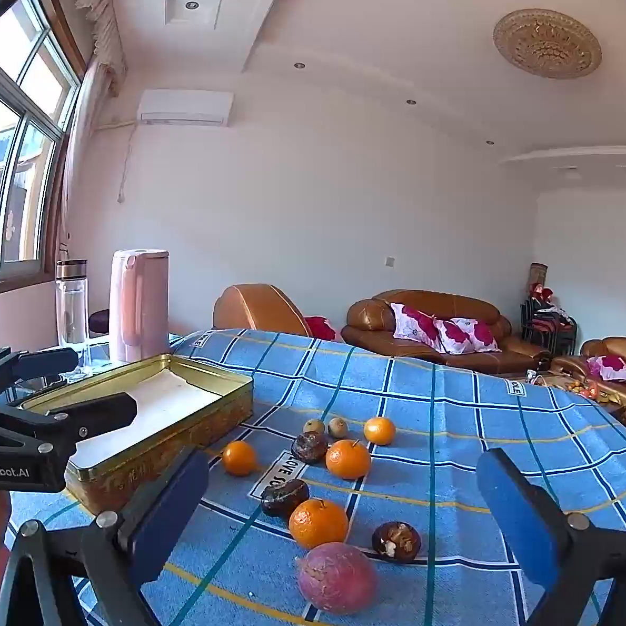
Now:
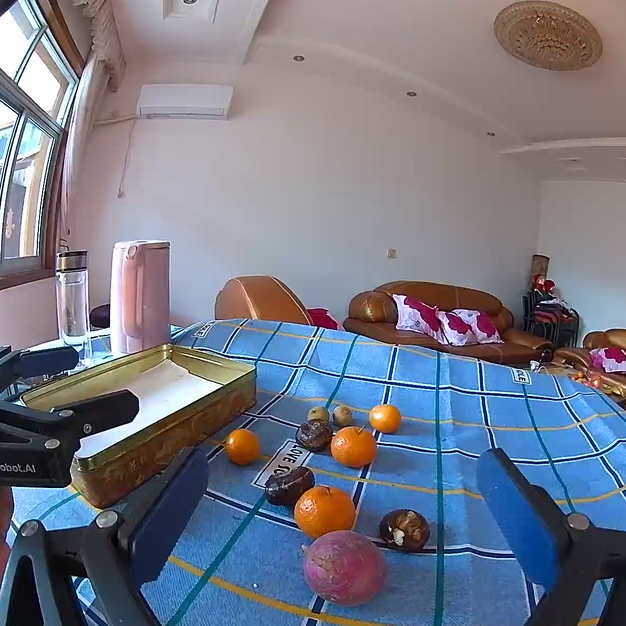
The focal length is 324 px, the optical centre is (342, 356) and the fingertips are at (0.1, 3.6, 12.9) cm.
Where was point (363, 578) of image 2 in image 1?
[354, 588]
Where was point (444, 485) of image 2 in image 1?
[437, 497]
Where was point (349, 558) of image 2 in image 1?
[341, 569]
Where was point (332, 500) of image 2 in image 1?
[326, 513]
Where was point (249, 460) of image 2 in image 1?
[246, 471]
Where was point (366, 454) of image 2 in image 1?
[360, 466]
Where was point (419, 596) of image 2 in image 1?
[409, 606]
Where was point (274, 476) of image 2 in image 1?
[269, 487]
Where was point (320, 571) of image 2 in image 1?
[313, 581]
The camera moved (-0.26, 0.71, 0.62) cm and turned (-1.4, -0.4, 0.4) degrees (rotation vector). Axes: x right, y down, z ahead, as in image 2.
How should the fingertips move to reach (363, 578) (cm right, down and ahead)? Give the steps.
Same point in image 1: (354, 588)
Lens distortion: too large to triangulate
Depth ≈ 15.4 cm
Right of the camera ≈ 1.2 cm
Down from the camera ≈ 12.7 cm
Offset = (right, down, depth) - fingertips = (1.2, 12.7, 15.4) - (0.1, 3.6, 12.9) = (1.1, 9.1, 2.5) cm
Would the fingertips close on that exact spot? no
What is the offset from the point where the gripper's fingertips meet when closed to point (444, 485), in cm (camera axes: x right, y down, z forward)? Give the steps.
Same point in image 1: (437, 497)
Lens distortion: too large to triangulate
Depth ≈ 29.9 cm
Right of the camera ≈ 10.4 cm
Down from the camera ≈ 13.0 cm
Offset = (right, down, depth) - fingertips = (10.4, 13.0, 29.9) - (0.1, 3.6, 12.9) = (10.3, 9.4, 17.0) cm
Would the fingertips close on that exact spot? no
